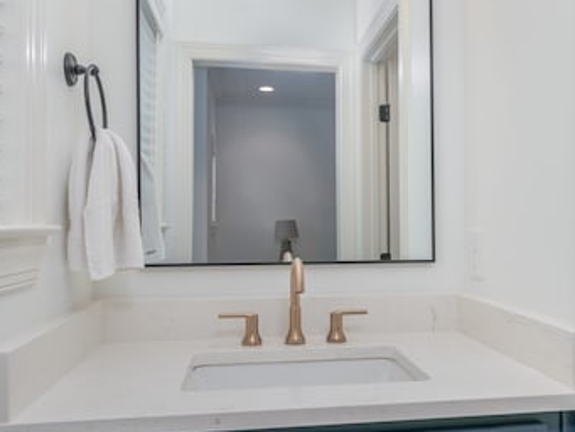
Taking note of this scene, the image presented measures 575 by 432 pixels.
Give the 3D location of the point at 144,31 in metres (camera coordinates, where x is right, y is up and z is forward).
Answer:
(-0.38, 0.50, 1.43)

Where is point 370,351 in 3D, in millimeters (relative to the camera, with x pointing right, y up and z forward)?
(217, -351, 1297)

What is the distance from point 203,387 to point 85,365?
268 millimetres

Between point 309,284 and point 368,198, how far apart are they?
0.30 metres

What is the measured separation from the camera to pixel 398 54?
1463mm

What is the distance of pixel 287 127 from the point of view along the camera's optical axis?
4.78 feet

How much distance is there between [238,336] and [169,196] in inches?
16.9

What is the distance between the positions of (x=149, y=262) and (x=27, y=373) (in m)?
0.52

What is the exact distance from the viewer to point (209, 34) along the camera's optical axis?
1.46m

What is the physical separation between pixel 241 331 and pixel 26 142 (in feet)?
2.36

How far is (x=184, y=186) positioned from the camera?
145 centimetres

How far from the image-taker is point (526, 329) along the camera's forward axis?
106 cm

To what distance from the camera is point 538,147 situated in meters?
1.06

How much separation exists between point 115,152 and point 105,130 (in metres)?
0.06

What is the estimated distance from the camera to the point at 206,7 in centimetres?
146

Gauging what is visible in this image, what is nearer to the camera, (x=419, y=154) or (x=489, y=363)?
(x=489, y=363)

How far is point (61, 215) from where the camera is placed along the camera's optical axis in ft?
3.79

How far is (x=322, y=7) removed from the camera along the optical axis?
1.48 m

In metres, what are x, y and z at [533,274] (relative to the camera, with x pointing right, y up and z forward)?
(0.55, -0.13, 1.08)

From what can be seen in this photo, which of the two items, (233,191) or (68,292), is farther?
(233,191)

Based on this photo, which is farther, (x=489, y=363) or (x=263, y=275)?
(x=263, y=275)
